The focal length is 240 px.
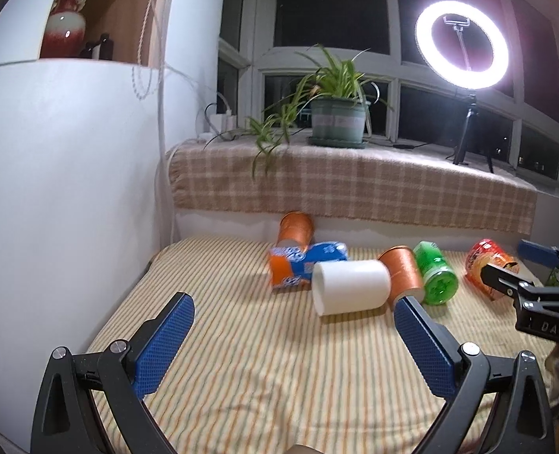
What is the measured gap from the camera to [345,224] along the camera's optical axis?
0.481 metres

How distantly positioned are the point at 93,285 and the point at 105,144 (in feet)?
0.766

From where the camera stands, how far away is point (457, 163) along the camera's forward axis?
43.2 centimetres

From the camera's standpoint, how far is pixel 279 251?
1.167ft

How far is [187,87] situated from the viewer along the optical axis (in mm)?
512

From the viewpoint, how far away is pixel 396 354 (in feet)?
0.784

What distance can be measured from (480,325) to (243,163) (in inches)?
20.09

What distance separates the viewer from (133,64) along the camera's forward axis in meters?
0.320

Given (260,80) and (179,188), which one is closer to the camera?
(179,188)

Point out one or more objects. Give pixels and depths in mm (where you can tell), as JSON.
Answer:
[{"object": "white cup", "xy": [350, 288], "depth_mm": 282}, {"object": "green cup", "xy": [437, 278], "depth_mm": 294}, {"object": "checked-cloth ledge", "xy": [350, 188], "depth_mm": 447}, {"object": "red-yellow cup", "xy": [478, 260], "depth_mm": 319}, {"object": "ring light", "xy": [462, 50]}, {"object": "orange cup", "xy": [403, 272], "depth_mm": 308}]

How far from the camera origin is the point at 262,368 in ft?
0.764

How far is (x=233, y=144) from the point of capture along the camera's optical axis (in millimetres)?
503

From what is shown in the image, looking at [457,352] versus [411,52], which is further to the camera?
[411,52]

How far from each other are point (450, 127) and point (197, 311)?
138.2 centimetres

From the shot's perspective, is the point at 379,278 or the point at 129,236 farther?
the point at 129,236

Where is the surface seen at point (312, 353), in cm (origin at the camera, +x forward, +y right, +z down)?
(25.3, 3.7, 14.8)

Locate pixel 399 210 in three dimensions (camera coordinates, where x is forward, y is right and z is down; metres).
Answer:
(0.443, 0.241, -0.034)

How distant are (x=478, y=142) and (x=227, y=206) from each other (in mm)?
1393
